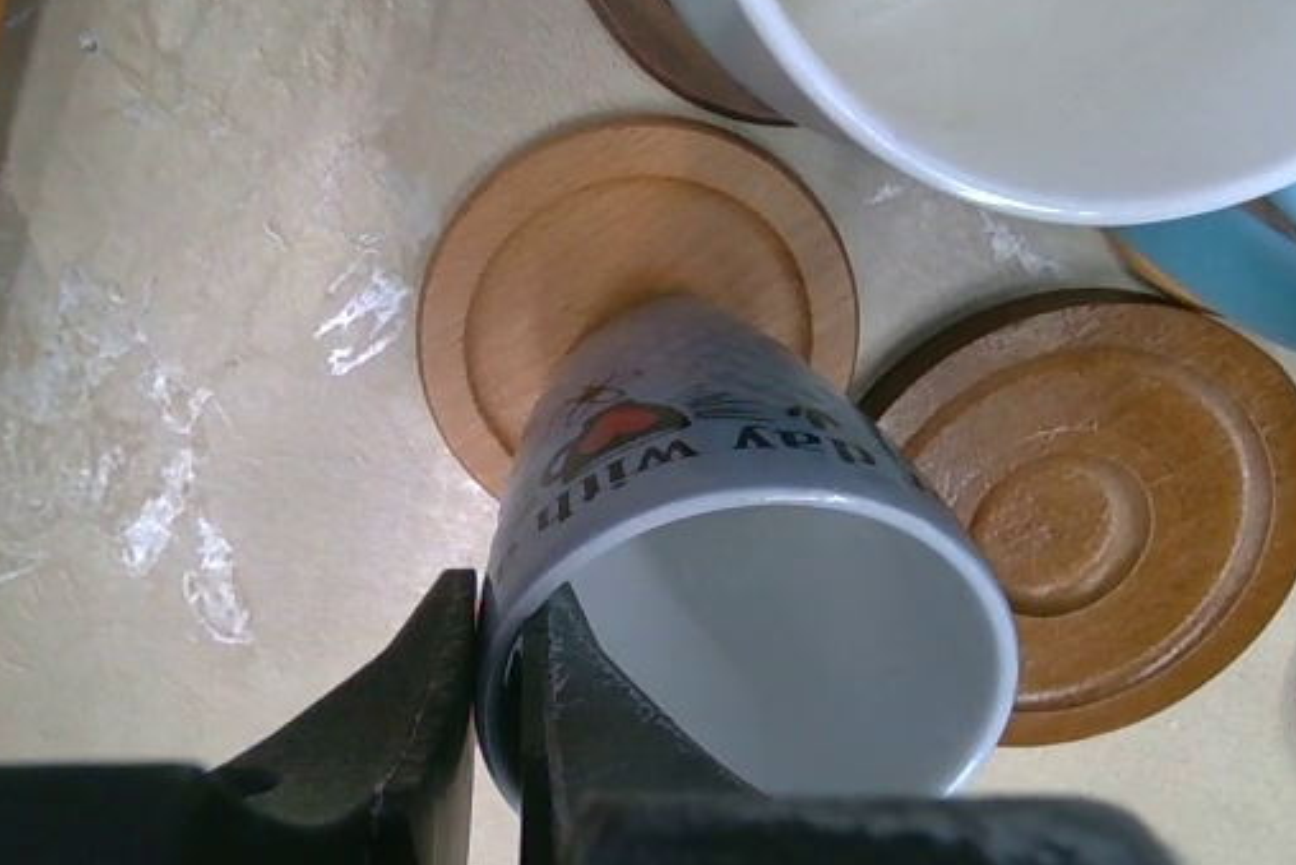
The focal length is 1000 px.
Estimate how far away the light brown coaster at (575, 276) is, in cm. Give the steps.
True size: about 8.4 cm
Opposite edges: (417, 346), (826, 217)
Size in the image = sqrt((826 - 417)^2 + (346 - 217)^2) = 429 px
Depth = focal length * true size / size in the image = 1000 * 8.4 / 429 = 19.6 cm
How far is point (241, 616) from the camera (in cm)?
23.2
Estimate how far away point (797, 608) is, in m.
0.162
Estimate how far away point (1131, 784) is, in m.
0.255
